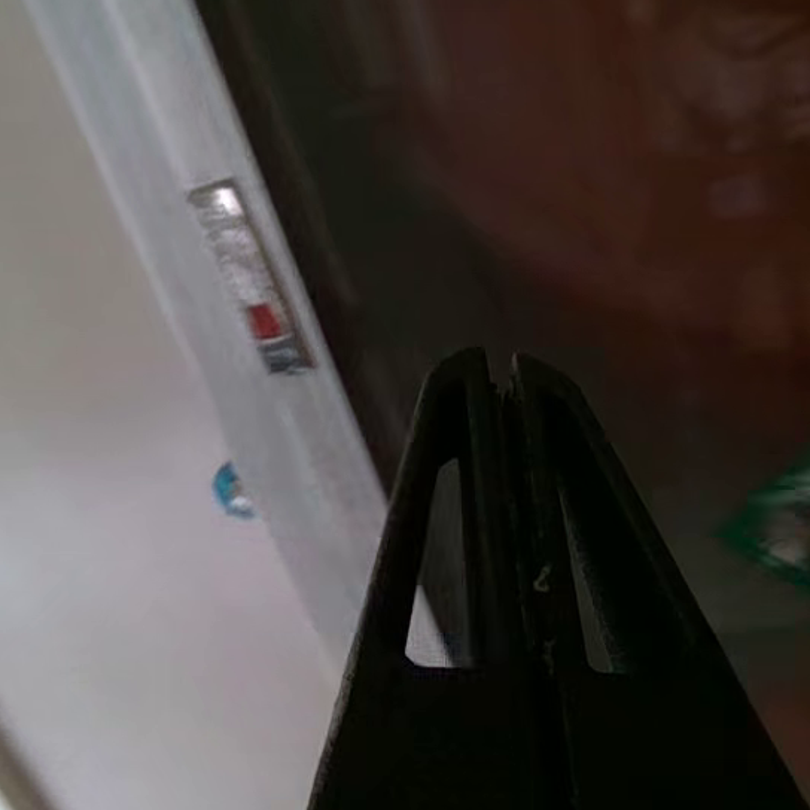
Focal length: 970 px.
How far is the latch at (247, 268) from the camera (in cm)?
40.1
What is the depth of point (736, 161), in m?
0.346
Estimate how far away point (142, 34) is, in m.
0.370
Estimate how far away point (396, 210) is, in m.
0.403
